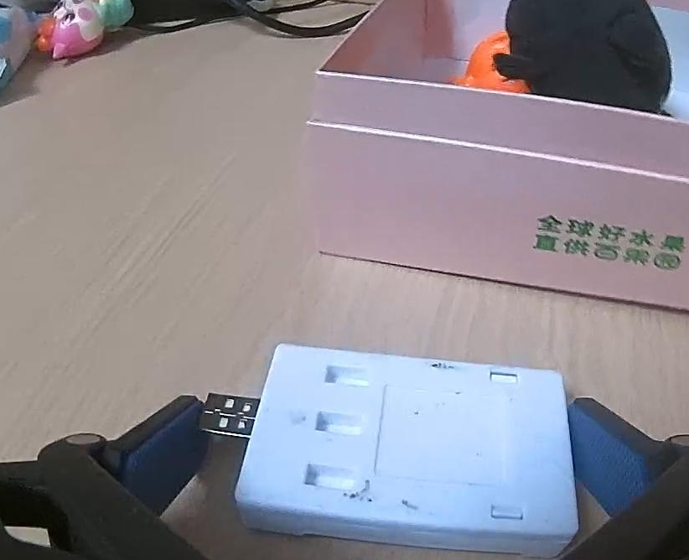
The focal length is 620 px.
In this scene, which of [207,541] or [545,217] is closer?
[207,541]

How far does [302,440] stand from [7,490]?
0.068 metres

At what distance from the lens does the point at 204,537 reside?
0.133m

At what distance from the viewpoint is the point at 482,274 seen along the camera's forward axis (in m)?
0.207

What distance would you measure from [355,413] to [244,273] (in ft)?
0.302

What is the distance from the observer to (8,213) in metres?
0.247

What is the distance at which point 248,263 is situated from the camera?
0.219 metres

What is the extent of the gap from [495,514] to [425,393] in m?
0.033

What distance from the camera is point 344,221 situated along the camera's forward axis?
210 millimetres

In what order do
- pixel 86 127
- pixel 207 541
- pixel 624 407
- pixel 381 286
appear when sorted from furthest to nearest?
pixel 86 127, pixel 381 286, pixel 624 407, pixel 207 541

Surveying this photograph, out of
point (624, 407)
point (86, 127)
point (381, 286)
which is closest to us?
point (624, 407)

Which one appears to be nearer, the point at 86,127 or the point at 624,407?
the point at 624,407

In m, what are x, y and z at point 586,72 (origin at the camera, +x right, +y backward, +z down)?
(0.101, -0.238, -0.088)

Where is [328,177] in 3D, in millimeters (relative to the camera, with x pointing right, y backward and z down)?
(-5, -201, -33)

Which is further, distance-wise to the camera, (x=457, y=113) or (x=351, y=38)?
(x=351, y=38)

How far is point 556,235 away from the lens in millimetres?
187

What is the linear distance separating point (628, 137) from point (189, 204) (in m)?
0.168

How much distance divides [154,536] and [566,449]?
92 millimetres

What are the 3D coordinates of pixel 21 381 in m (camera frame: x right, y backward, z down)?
(-0.103, -0.178, 0.032)

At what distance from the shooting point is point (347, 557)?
127mm

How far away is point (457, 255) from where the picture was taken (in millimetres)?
205

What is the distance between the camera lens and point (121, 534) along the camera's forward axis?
0.068 m

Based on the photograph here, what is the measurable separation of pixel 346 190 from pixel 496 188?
49mm
